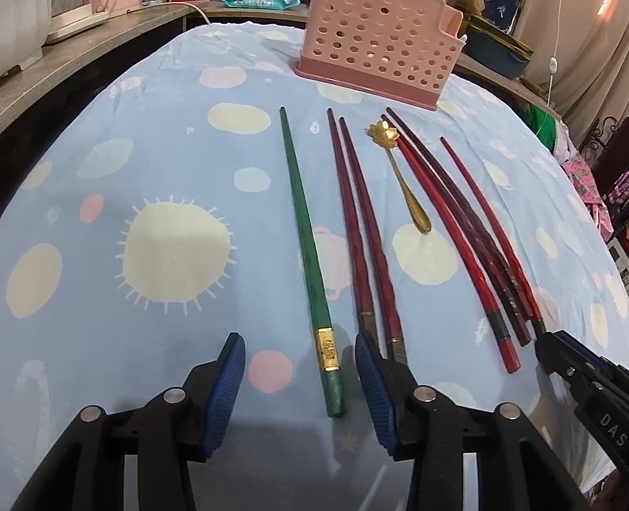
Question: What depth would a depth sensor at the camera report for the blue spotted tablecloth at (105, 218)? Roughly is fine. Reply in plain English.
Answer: Somewhere near 143 millimeters.

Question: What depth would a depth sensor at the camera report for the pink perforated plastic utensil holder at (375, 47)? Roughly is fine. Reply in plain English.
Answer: Somewhere near 265 millimeters.

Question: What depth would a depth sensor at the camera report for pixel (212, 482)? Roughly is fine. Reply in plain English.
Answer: Somewhere near 86 millimeters.

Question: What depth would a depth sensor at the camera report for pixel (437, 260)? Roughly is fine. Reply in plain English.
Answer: Somewhere near 174 millimeters.

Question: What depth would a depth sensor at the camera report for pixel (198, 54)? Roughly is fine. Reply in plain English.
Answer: Somewhere near 300 millimeters.

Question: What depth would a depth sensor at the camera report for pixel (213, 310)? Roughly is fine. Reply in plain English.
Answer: Somewhere near 129 millimeters.

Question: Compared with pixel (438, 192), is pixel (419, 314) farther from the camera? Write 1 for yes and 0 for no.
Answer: 0

